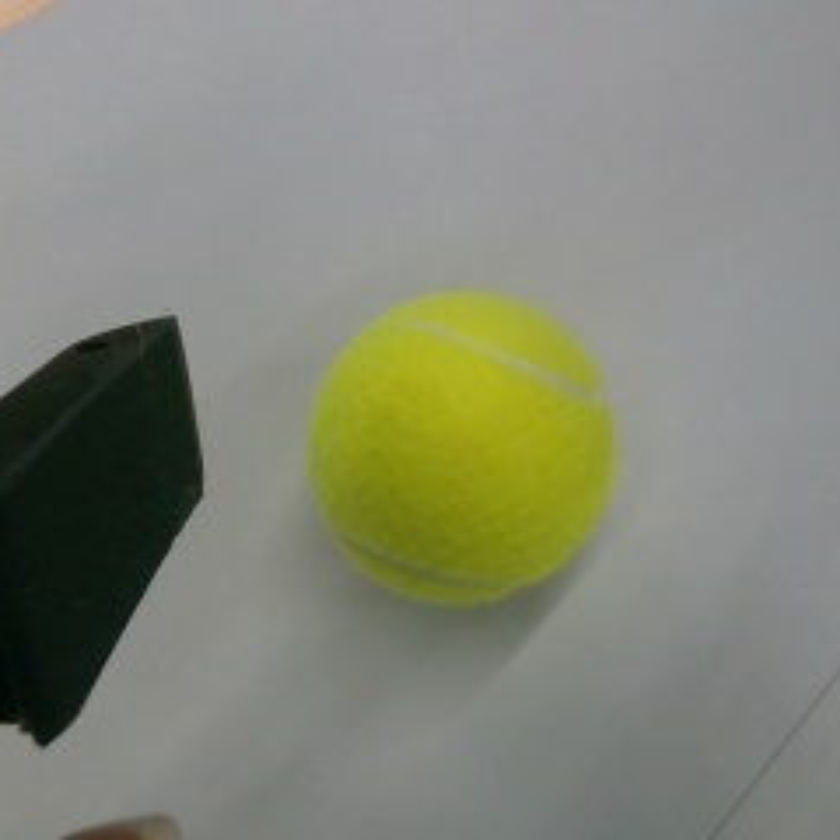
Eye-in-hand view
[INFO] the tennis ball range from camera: 136 millimetres
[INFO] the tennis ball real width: 60 millimetres
